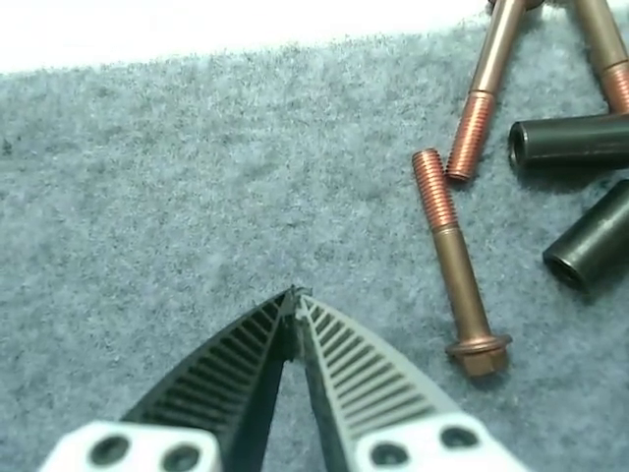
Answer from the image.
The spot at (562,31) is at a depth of 15.6 centimeters.
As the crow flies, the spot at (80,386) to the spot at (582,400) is 17.4 centimeters.
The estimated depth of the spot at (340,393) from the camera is 9.1 centimeters.
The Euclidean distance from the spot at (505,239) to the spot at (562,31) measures 7.6 centimeters.
